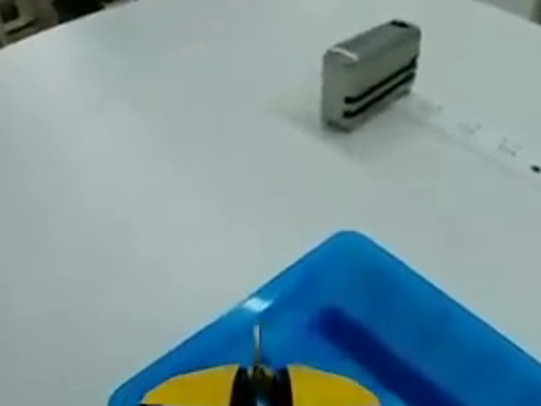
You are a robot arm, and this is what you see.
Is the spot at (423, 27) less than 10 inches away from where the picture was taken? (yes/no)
no
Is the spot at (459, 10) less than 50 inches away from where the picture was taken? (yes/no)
yes
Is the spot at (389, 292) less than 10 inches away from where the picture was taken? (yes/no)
yes
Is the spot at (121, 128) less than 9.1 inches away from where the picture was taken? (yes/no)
no
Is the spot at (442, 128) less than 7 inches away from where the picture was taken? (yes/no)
no
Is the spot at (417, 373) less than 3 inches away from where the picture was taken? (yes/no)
no
